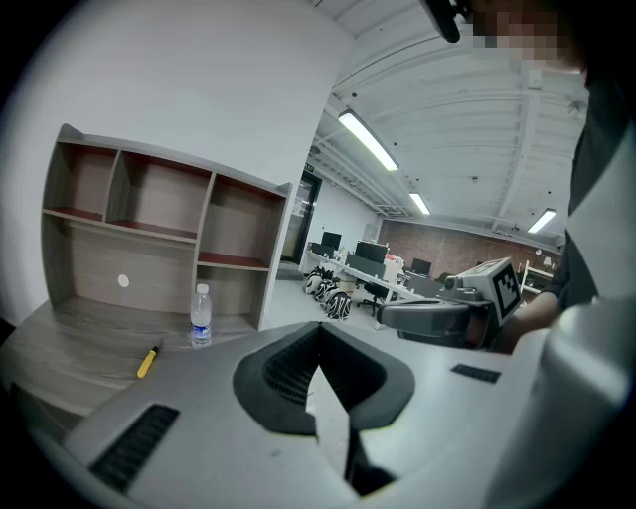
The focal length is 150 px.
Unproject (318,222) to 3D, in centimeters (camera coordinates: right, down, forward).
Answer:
(-1.1, -71.8, 365.5)

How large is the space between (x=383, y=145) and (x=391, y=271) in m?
1.759

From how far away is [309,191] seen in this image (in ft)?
11.095

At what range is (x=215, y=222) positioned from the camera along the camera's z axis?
47.4 cm

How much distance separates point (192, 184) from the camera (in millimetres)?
391

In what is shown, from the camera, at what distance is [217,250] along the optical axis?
1.643 feet

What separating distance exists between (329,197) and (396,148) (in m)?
2.027

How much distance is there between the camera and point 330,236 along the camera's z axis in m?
3.289

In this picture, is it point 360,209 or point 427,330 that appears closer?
point 427,330

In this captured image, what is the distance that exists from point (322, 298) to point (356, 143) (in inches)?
102.63

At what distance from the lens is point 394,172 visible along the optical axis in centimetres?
241.1

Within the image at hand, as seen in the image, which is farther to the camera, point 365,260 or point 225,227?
point 365,260

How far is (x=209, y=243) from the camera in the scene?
0.476 metres

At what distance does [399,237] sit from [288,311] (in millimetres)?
4296

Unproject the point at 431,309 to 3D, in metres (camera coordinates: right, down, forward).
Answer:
(0.117, 0.061, 0.128)

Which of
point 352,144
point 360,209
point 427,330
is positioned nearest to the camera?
point 427,330

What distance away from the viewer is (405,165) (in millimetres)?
2194
